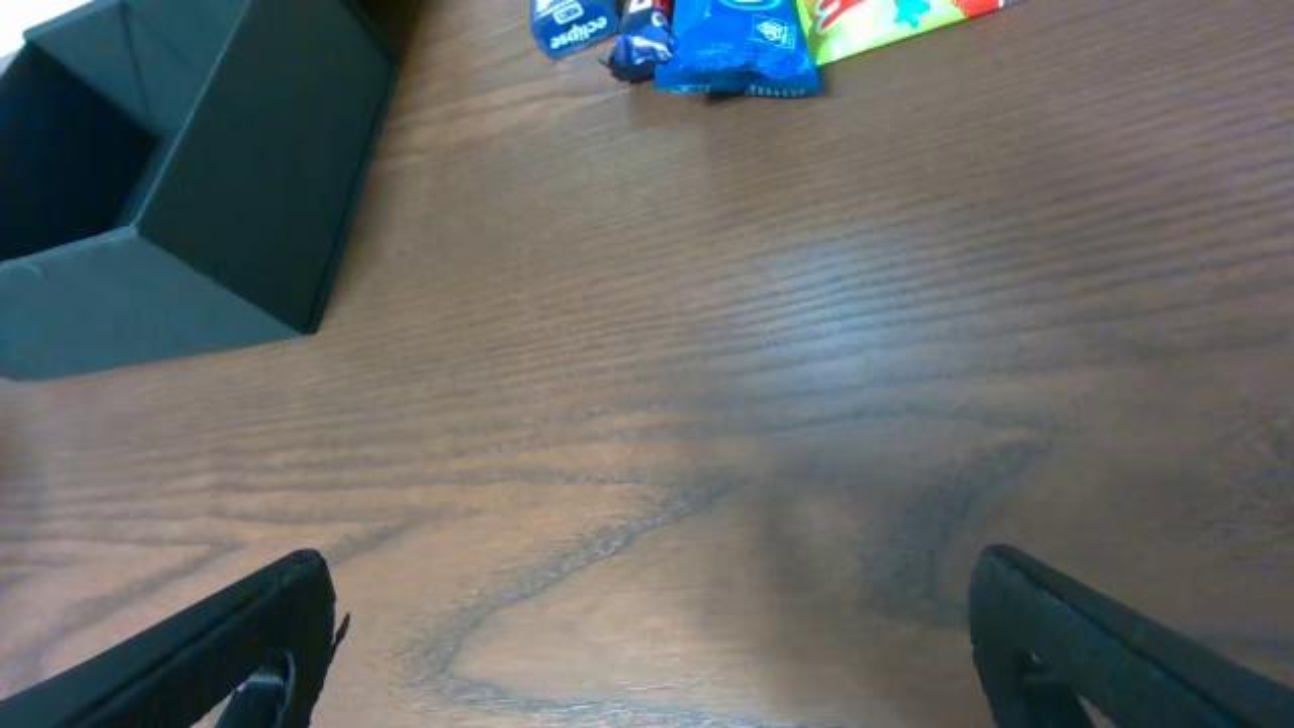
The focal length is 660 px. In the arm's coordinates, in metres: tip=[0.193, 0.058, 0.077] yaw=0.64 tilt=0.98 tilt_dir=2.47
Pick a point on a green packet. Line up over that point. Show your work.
Green packet: at (852, 29)
Going straight down, the gripper lands at: (766, 656)
Gap right in the image ≈ 0.053 m
Gap up in the image ≈ 0.215 m
Image right, in the arm's axes = (cos(yaw), sin(yaw)) = (cos(0.64), sin(0.64)) = (0.802, 0.597)
Image up, in the arm's axes = (-sin(yaw), cos(yaw)) = (-0.597, 0.802)
Move = gap right · image right + gap up · image up = 0.053 · (0.802, 0.597) + 0.215 · (-0.597, 0.802) = (-0.086, 0.204) m
New position = tip + move = (0.193, 0.058) + (-0.086, 0.204) = (0.107, 0.262) m
Length of the move = √((-0.086)² + 0.204²) = 0.221 m
Already lined up (within 0.02 m)? 0.221 ≥ 0.02, so no
